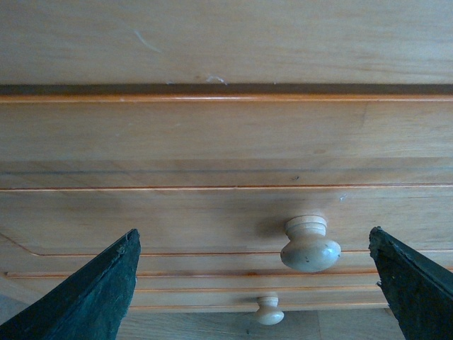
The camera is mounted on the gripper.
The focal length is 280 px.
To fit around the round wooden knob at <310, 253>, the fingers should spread 2.0 centimeters.
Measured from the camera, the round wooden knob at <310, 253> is 11.3 centimeters away.
